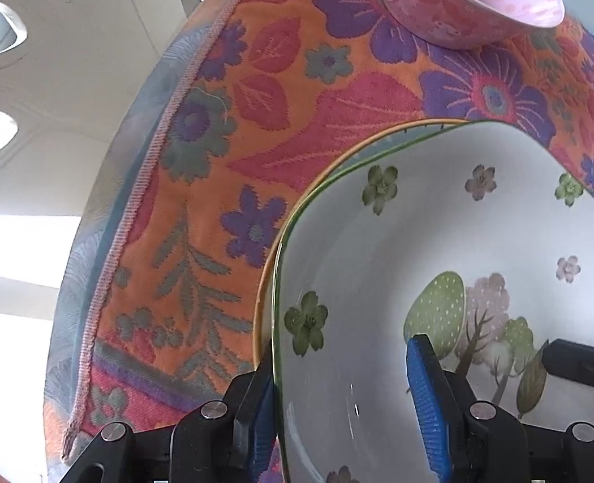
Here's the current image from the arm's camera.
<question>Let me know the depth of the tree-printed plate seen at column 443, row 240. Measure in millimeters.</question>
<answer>141mm</answer>
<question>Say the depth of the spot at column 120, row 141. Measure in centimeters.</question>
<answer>21.5cm</answer>
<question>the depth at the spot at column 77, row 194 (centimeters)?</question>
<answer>25.1cm</answer>
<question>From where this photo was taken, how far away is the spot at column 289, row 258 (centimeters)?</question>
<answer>10.8cm</answer>
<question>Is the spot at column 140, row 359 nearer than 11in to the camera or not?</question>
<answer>yes</answer>
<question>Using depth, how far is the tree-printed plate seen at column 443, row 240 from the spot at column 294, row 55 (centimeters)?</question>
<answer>17.4cm</answer>
